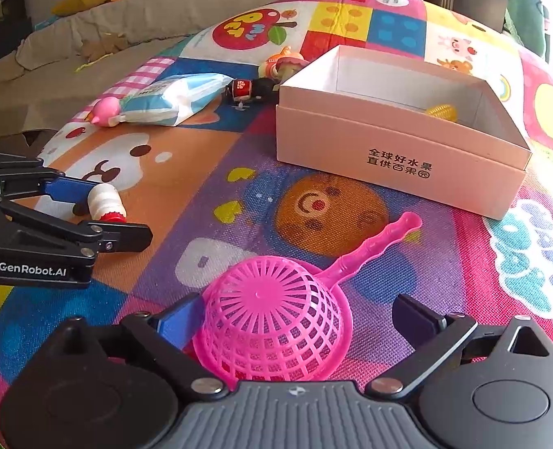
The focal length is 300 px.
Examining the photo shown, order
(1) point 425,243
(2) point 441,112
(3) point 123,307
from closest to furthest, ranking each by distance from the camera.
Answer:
(3) point 123,307 → (1) point 425,243 → (2) point 441,112

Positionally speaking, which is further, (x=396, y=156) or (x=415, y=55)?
(x=415, y=55)

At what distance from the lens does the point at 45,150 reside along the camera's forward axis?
0.31m

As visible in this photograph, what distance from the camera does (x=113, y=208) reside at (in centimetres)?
18.7

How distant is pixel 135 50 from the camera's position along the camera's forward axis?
1067 millimetres

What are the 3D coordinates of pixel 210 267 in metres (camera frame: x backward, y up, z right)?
(-0.181, -0.026, -0.040)

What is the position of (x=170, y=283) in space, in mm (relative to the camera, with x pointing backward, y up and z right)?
(-173, -35, -64)

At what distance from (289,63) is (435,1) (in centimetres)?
64.1

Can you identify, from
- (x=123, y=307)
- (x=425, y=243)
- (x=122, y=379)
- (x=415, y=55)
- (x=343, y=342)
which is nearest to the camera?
(x=122, y=379)

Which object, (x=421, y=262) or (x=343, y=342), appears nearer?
(x=343, y=342)

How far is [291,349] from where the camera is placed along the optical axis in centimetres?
11.0

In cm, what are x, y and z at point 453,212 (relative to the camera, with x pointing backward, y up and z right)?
(-21.1, 1.0, 13.8)

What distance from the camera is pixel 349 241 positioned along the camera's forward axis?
194 mm

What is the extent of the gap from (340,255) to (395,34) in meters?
0.44

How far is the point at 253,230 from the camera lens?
20.3 cm

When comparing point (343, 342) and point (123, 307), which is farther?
point (123, 307)

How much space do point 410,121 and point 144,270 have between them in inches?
7.97

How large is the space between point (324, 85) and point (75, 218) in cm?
28.9

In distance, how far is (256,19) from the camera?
0.45m

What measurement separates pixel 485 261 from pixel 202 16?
4.491 ft

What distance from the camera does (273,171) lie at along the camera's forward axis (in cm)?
24.8

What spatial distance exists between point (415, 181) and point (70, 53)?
6.633 feet

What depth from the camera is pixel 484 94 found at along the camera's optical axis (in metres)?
0.28
